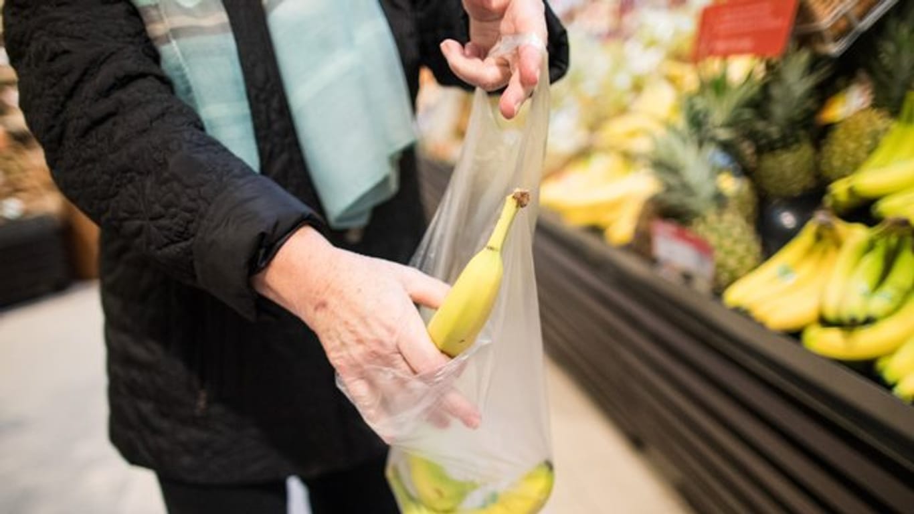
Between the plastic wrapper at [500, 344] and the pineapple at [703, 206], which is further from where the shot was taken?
The pineapple.
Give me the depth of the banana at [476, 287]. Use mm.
Roughly 430 millimetres.
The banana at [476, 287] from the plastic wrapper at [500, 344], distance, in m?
Roughly 0.127 metres.
